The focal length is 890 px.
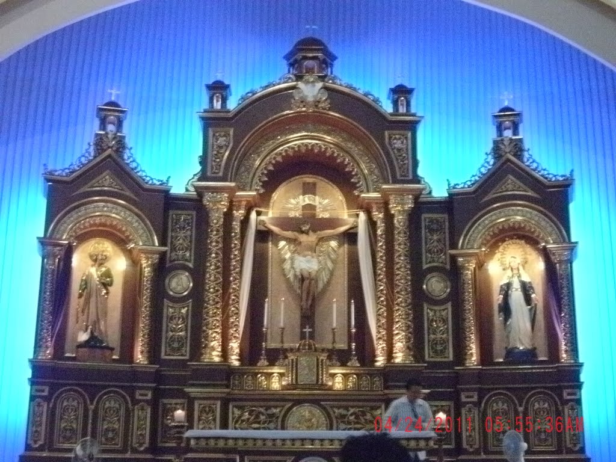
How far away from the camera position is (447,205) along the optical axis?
13.5m

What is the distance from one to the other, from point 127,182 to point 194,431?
4975 millimetres

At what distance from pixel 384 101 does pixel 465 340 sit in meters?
4.50

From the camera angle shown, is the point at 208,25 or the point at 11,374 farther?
the point at 208,25

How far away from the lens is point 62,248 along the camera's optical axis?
12.9 meters

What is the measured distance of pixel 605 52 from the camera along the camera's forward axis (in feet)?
23.1

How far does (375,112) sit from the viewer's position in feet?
44.9

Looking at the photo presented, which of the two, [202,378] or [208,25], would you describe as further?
[208,25]

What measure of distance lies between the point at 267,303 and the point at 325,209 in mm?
1769

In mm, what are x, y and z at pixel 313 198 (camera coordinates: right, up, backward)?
(90, 517, -13969)

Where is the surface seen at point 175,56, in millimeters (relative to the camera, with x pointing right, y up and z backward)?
(-2255, 2985, -15141)

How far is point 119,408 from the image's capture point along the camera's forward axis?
1257cm

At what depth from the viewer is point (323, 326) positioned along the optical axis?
13.4 meters

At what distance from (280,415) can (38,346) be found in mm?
3532

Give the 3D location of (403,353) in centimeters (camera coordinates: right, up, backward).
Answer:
(137, -174, -1263)

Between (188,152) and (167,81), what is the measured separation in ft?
4.65

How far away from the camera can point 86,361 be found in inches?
499

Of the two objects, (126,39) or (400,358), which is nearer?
(400,358)

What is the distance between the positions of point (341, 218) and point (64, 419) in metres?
5.02

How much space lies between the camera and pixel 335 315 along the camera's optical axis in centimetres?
1343

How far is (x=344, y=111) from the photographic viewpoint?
13695 mm
